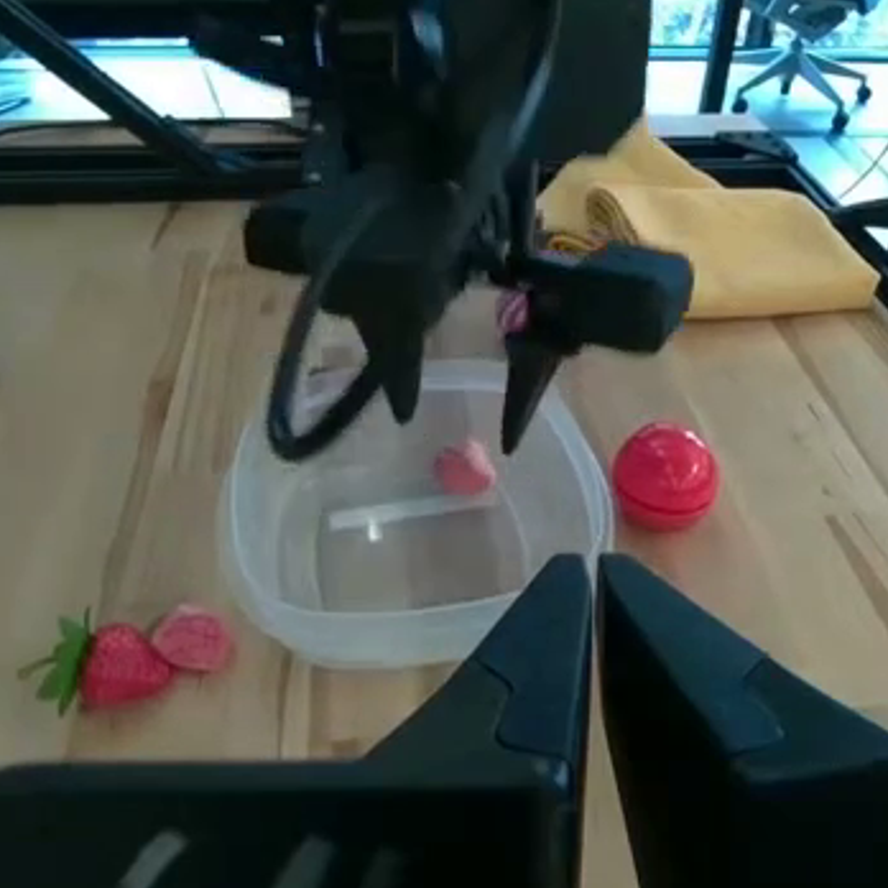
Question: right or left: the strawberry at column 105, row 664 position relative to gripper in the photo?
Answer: left

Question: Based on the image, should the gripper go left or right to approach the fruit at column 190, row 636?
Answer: left

